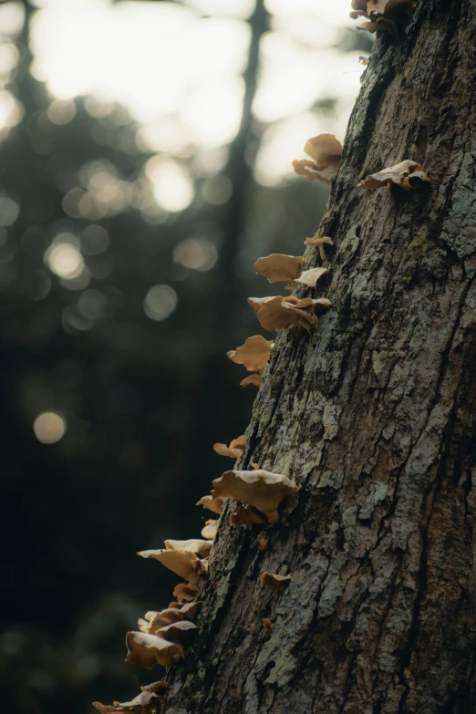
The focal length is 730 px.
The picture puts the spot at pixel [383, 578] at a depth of 19.8 in.
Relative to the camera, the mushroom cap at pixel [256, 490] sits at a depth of 20.4 in.
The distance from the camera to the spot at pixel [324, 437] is 20.6 in.
